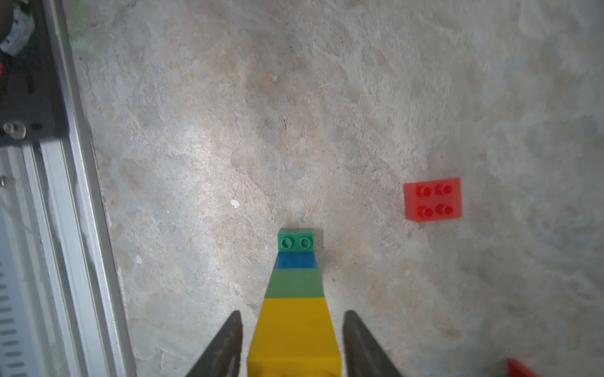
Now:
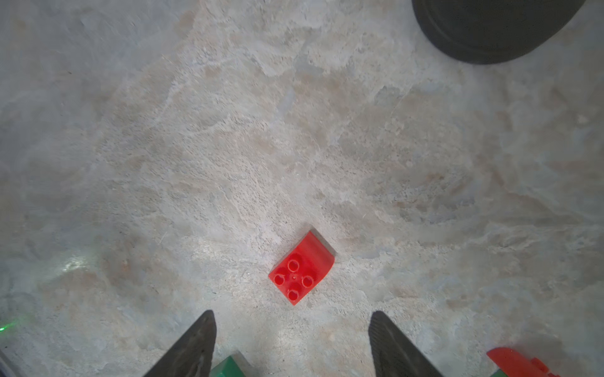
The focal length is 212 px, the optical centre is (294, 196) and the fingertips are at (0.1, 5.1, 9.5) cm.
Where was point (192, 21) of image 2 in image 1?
out of view
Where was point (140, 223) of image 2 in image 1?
[315, 55]
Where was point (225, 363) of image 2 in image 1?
[302, 232]
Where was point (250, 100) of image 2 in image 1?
[490, 35]
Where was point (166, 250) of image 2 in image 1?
[322, 98]
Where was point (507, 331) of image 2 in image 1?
[532, 353]
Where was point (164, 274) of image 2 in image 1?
[304, 116]
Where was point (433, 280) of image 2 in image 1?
[512, 282]
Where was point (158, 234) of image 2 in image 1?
[325, 78]
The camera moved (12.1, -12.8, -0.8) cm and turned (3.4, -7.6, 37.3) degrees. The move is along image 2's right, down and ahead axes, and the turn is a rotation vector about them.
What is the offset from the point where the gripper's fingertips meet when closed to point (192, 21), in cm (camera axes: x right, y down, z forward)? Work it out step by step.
Same point in image 1: out of view, so can't triangulate
Depth ≈ 18.8 cm
Right of the camera ≈ -9.0 cm
Down from the camera ≈ -14.5 cm
From the fingertips = (right, down, depth) - fingertips = (-9.0, -14.5, 18.8) - (0.1, 5.1, 9.5) = (-9.1, -19.6, 9.3) cm
Between the fingers? no
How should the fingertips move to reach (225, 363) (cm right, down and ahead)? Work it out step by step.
Same point in image 1: (302, 232)
Lens distortion: small
Corrected for the turn = (302, 232) rotated by (-3.4, 7.6, -37.3) degrees = (354, 223)
Disparity in y = 223 - 363 = -140 px
Pixels from centre = 223 - 196 = 27 px
Depth = (focal length × move down - pixels from centre × move ahead) / disparity = (212 × (-12.8) - 27 × (-0.8)) / (-140) = (-2713.6 - (-21.6)) / (-140) = -2692 / (-140) = 19.2 cm
Right of the camera ≈ -6.3 cm
Down from the camera ≈ 14.1 cm
From the fingertips = (right, down, depth) - fingertips = (-6.3, 14.1, 19.2) - (0.1, 5.1, 9.5) = (-6.4, 9.0, 9.7) cm
Between the fingers? no
